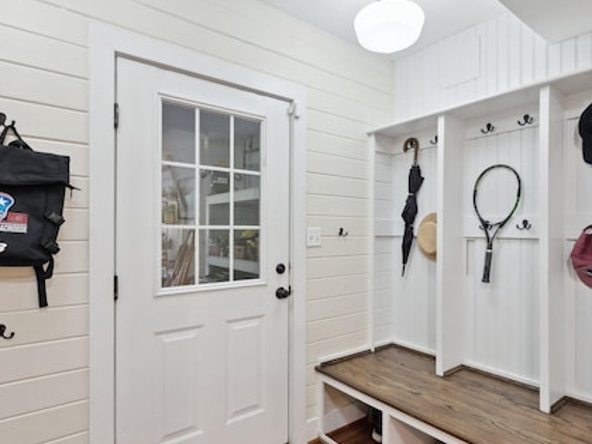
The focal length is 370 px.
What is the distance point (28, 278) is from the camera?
1.60 meters

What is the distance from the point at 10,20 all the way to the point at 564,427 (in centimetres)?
291

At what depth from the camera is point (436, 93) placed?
2607 mm

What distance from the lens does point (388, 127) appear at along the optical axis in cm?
259

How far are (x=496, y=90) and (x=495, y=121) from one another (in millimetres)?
206

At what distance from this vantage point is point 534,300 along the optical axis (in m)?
2.00

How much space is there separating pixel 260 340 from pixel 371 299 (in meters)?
0.91

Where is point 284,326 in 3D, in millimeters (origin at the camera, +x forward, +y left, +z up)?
(2310, 66, -651)

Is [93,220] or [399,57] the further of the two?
[399,57]

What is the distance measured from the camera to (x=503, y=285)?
7.02 ft

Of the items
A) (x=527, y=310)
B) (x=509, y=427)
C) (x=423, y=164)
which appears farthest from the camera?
(x=423, y=164)

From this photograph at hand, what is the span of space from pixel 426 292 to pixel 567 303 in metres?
0.89

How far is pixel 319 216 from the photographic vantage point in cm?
245

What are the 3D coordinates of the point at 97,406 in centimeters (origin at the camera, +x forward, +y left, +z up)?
(171, 87, -83)

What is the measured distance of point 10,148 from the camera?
1557 mm

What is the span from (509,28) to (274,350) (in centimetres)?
241

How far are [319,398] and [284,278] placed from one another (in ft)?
2.75

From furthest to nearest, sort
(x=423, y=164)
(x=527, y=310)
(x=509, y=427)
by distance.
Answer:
1. (x=423, y=164)
2. (x=527, y=310)
3. (x=509, y=427)

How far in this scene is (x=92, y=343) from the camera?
5.60 feet

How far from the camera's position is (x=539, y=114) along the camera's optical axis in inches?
77.1

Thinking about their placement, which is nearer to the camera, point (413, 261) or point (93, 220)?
point (93, 220)

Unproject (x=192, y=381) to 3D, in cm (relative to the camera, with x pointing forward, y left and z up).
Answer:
(199, 54, -84)

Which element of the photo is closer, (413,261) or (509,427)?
(509,427)
